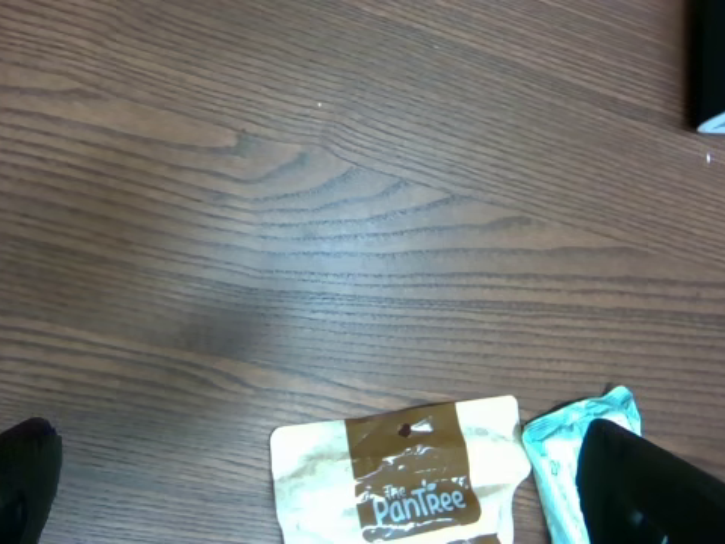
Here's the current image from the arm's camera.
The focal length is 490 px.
the teal plastic packet at (553, 435) left-right offset from the gripper axis ... 152 millimeters to the right
jaw tips to the teal plastic packet at (553, 435) forward along the gripper's pointing direction ... 158 millimeters
